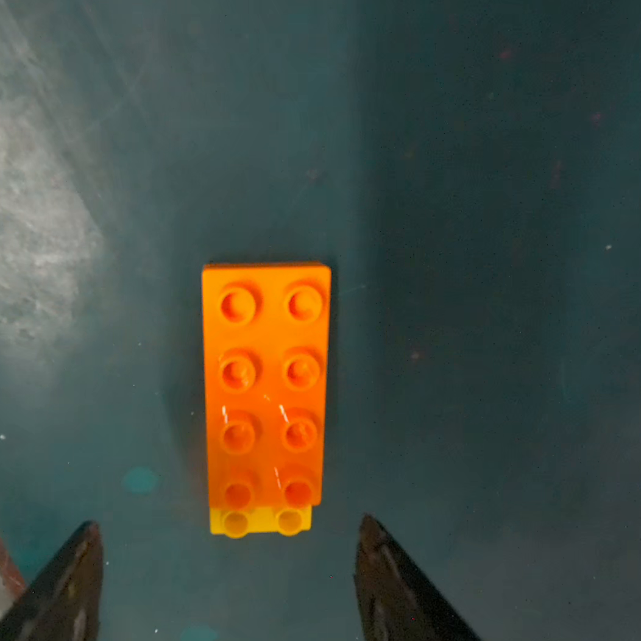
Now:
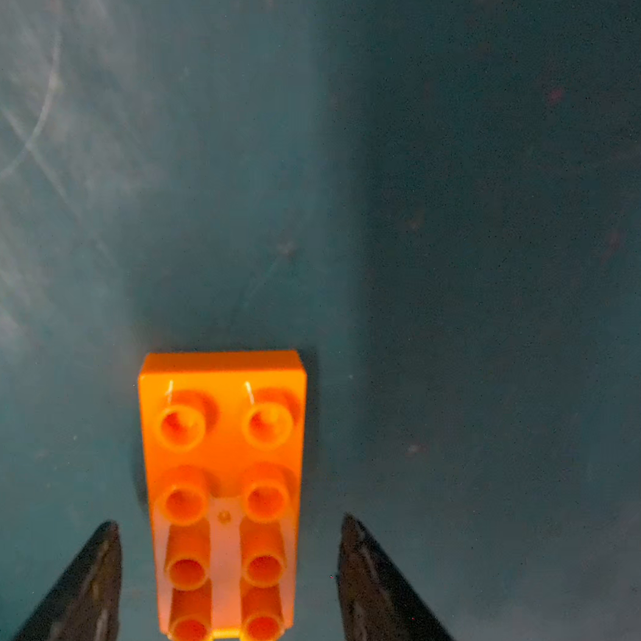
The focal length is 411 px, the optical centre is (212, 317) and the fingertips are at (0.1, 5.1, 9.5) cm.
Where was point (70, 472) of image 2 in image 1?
[132, 378]
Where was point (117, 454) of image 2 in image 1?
[173, 360]
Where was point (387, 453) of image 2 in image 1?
[395, 359]
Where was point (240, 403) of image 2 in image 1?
[281, 289]
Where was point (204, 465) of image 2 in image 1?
[252, 347]
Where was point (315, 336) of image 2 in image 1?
[335, 247]
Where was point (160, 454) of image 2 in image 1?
[218, 330]
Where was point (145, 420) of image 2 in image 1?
[206, 305]
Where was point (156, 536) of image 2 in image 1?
[211, 413]
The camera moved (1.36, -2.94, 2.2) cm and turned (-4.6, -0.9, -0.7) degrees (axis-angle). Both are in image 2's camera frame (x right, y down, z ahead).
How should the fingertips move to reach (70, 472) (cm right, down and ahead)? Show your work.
Match in image 1: (132, 378)
Lens distortion: small
With the camera's turn undone = (132, 378) rotated by (4.6, 0.9, 0.7) degrees = (139, 344)
Shift in y = 344 - 472 = -128 px
Pixels from centre = 344 - 317 = 27 px
Depth = (focal length · move down - pixels from centre · move ahead) / shift = (411 · (-2.94) - 27 · 2.2) / (-128) = (-1208.34 - 59.4) / (-128) = -1267.74 / (-128) = 9.9 cm
Right of the camera ≈ -3.4 cm
Down from the camera ≈ 3.5 cm
From the fingertips = (right, down, depth) - fingertips = (-3.4, 3.5, 9.9) - (0.1, 5.1, 9.5) = (-3.5, -1.6, 0.4) cm
Would the fingertips close on that exact spot? maybe
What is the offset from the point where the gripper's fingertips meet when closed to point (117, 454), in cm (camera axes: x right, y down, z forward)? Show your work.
Match in image 1: (173, 360)
Lens distortion: small
With the camera's turn undone = (173, 360) rotated by (4.6, 0.9, 0.7) degrees = (179, 326)
Shift in y = 326 - 454 = -128 px
Pixels from centre = 326 - 317 = 9 px
Depth = (focal length · move down - pixels from centre · move ahead) / shift = (411 · (-2.94) - 9 · 2.2) / (-128) = (-1208.34 - 19.8) / (-128) = -1228.14 / (-128) = 9.6 cm
Right of the camera ≈ -2.2 cm
Down from the camera ≈ 3.0 cm
From the fingertips = (right, down, depth) - fingertips = (-2.2, 3.0, 9.6) - (0.1, 5.1, 9.5) = (-2.3, -2.1, 0.1) cm
Would the fingertips close on that exact spot? no
